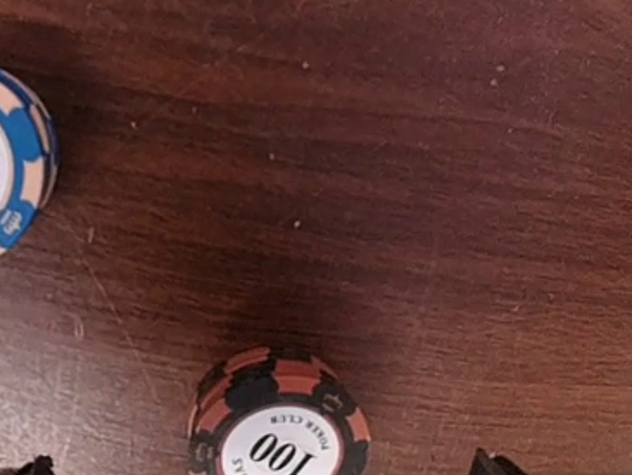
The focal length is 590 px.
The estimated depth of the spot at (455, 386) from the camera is 15 cm.
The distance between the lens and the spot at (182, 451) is 14 cm.
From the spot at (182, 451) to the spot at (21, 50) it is 10 cm.
